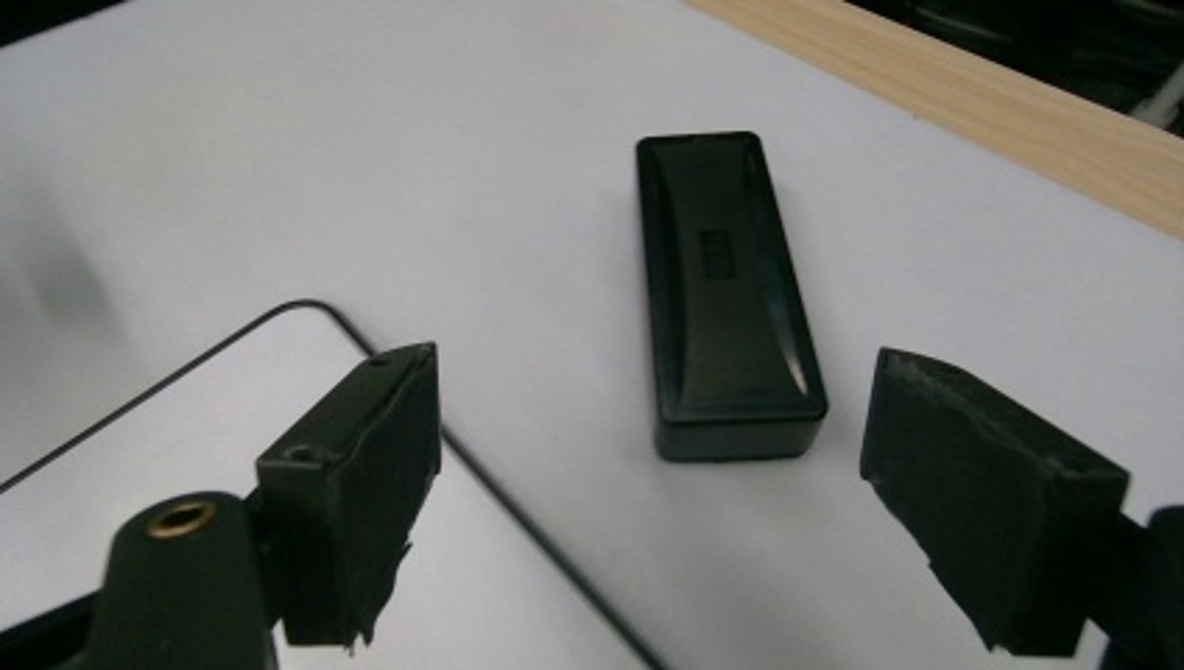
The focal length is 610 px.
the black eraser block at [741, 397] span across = 4.6 centimeters
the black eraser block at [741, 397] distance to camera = 17.3 centimeters
